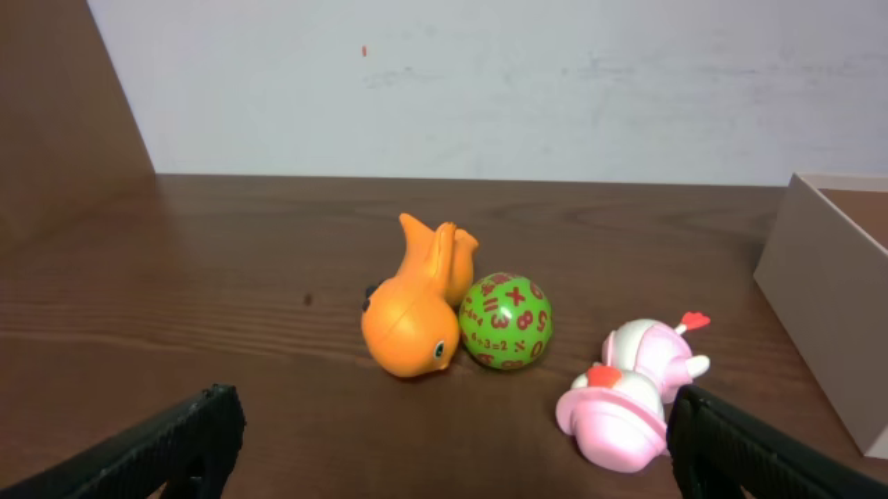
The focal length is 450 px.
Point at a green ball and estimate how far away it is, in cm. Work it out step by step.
Position in the image: (507, 307)
Opposite edges: (505, 273), (505, 369)
Size in pixels = 369 - 273 = 96 px
Physical size ≈ 6.5 cm
Distance from the camera = focal length · physical size / size in pixels = 450 · 6.5 / 96 = 30.5 cm
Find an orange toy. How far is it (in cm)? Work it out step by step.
Position in the image: (408, 320)
Opposite edges: (376, 288), (453, 306)
Size in pixels = √((453 - 376)² + (306 - 288)²) = 79 px
Physical size ≈ 5.6 cm
Distance from the camera = focal length · physical size / size in pixels = 450 · 5.6 / 79 = 31.9 cm
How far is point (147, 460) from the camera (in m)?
0.071
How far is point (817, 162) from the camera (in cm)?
55.4
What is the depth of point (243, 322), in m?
0.385
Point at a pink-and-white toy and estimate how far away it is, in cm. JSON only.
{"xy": [608, 410], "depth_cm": 24.5}
